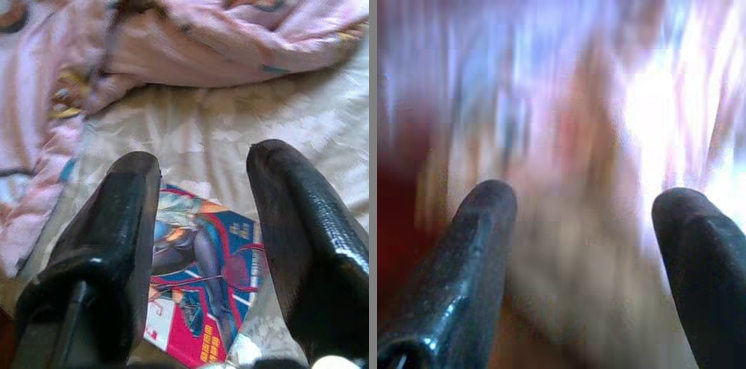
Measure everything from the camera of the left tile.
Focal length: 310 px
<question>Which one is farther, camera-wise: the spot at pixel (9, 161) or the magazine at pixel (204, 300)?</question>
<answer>the spot at pixel (9, 161)</answer>
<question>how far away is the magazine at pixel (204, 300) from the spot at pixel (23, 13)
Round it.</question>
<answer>47 cm</answer>
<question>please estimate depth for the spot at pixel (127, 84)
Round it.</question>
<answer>43 cm</answer>
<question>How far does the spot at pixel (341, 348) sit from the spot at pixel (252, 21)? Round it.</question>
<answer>42 cm</answer>
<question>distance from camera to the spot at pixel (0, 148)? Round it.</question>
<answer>40 cm</answer>
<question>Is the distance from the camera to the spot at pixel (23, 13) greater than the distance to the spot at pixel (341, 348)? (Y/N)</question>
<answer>Y</answer>
